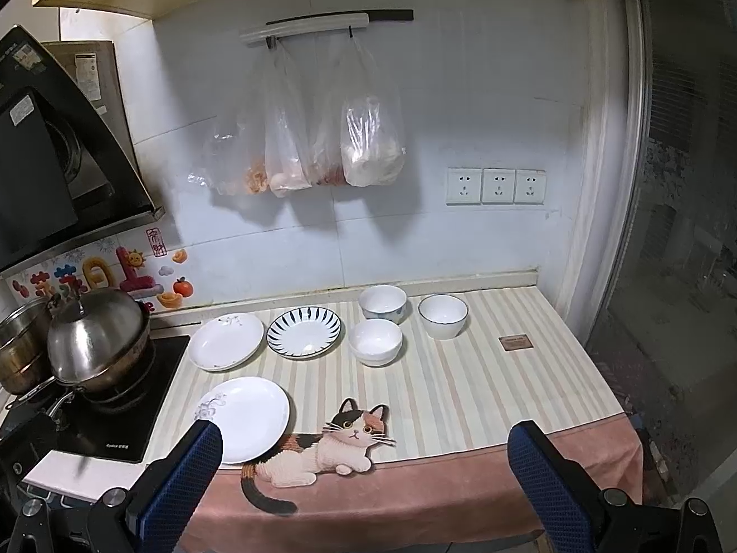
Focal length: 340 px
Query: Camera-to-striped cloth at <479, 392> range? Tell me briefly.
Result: Depth: 64.6 cm.
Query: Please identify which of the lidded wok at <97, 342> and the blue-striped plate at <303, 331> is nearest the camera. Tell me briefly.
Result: Looks like the lidded wok.
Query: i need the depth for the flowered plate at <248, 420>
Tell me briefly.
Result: Somewhere near 63.2 cm.
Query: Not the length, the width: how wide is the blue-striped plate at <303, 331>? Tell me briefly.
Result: About 18.5 cm, judging by the image.
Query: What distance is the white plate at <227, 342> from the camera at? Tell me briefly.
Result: Estimated at 82.5 cm.
